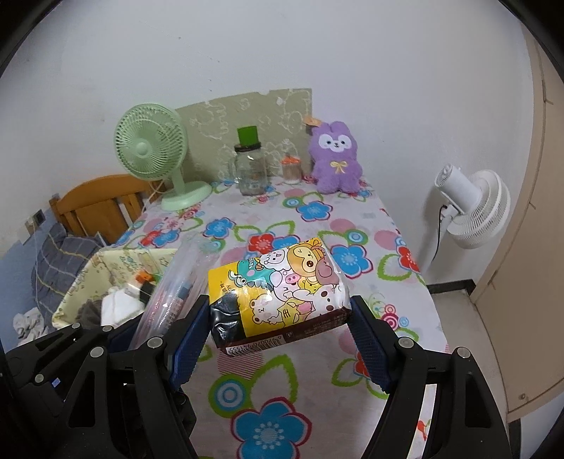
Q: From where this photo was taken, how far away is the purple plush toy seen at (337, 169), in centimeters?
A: About 52.5 cm.
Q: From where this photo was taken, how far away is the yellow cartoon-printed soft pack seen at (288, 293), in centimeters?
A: About 10.7 cm.
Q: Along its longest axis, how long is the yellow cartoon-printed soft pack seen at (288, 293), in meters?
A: around 0.072 m
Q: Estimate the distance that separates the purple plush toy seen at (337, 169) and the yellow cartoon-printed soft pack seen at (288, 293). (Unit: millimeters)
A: Somewhere around 491 mm.
